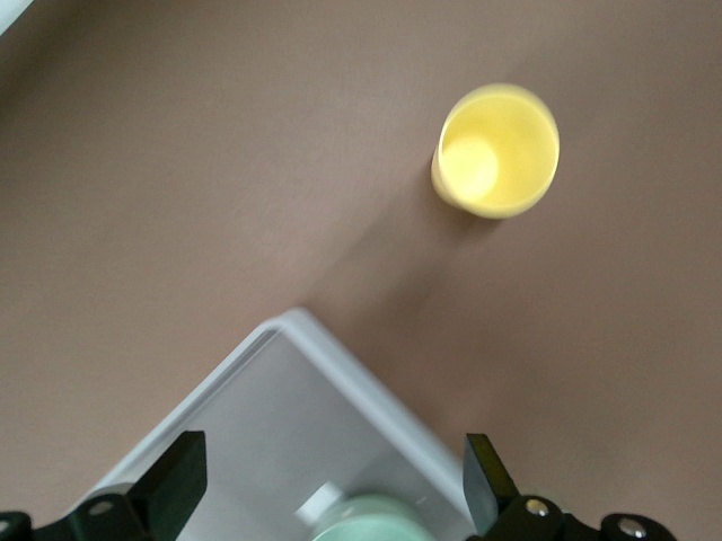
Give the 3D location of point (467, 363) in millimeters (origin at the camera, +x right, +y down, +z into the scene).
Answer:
(86, 74, 367)

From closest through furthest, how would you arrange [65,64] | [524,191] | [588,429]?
[524,191] < [65,64] < [588,429]

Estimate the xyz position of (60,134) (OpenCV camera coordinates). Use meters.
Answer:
(-0.235, -0.109, 0.335)

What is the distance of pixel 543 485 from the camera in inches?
15.03

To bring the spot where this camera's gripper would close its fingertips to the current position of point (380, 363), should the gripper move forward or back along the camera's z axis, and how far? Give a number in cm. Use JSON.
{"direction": "forward", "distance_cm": 20.0}

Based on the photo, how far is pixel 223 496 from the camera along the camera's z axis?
37.1 cm

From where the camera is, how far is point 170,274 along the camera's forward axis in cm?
35.0

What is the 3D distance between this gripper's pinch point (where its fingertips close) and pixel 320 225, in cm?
21.3

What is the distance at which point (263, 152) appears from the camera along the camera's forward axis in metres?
0.342

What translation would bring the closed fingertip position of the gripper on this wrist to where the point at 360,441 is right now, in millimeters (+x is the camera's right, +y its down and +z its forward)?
(7, 78, 205)

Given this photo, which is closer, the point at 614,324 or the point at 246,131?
the point at 246,131

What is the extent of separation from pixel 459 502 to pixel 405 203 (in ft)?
0.857

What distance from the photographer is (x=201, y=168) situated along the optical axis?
0.342 metres

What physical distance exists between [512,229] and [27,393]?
42.0 centimetres

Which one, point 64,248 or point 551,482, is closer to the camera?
point 64,248

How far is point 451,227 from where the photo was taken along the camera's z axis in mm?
353

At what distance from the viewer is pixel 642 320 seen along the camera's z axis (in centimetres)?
36.7

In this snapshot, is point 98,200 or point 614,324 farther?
point 614,324

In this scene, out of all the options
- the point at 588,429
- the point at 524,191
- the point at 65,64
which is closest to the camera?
the point at 524,191

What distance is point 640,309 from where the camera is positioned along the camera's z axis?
1.201 feet

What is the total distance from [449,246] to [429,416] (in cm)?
14.5

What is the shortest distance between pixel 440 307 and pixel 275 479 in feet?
0.664

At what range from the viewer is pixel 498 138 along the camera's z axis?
33.1 centimetres

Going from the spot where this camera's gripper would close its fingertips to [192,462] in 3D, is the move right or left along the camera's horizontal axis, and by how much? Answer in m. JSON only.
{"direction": "left", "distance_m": 0.044}

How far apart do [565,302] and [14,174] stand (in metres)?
0.453

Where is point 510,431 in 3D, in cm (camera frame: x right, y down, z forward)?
(12.6, 13.4, 37.5)

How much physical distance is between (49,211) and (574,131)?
422mm
